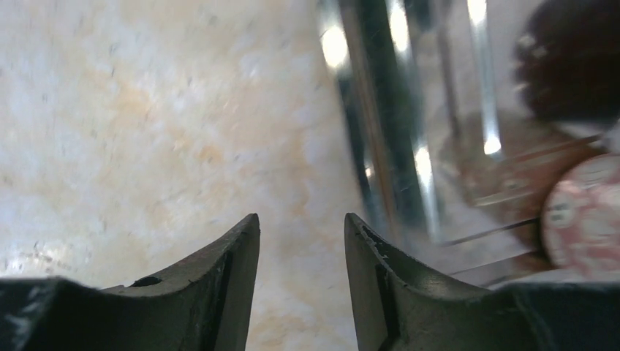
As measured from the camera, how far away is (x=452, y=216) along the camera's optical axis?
0.200m

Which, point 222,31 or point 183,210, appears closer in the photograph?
point 222,31

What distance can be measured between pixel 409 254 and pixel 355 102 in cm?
10.3

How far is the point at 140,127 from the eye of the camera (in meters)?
0.173

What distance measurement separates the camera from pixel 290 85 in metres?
0.173

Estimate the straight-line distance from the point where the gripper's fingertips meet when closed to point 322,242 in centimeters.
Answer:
5.5

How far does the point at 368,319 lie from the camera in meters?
0.096

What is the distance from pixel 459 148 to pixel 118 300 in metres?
0.189

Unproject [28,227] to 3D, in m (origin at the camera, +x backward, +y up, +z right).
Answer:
(-0.183, -0.029, -0.165)

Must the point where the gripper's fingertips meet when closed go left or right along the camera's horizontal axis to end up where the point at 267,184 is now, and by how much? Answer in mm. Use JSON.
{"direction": "left", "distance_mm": 21}

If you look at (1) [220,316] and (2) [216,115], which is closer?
(1) [220,316]

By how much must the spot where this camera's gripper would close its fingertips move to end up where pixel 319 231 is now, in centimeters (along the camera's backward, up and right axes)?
(-4.8, -1.3, 0.9)

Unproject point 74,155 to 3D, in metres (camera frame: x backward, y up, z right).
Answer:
(-0.174, 0.012, -0.131)

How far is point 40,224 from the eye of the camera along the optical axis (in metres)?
0.183

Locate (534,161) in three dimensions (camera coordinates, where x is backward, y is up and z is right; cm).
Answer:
(-19.4, 1.0, 13.9)

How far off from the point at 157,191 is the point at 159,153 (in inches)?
0.91

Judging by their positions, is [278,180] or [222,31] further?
[278,180]

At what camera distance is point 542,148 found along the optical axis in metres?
0.192

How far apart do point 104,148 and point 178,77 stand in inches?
2.30

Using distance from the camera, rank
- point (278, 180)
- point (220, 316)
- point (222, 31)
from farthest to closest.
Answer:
point (278, 180) → point (222, 31) → point (220, 316)

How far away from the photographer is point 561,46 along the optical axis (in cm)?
17.7

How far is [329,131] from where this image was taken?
181 mm

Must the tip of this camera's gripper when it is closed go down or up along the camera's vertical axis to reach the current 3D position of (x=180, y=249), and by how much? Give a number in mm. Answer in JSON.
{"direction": "down", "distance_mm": 24}

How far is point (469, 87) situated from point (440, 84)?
0.67 inches

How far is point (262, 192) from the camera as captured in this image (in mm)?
188

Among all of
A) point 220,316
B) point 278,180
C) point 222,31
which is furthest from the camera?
point 278,180

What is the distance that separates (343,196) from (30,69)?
18.1cm
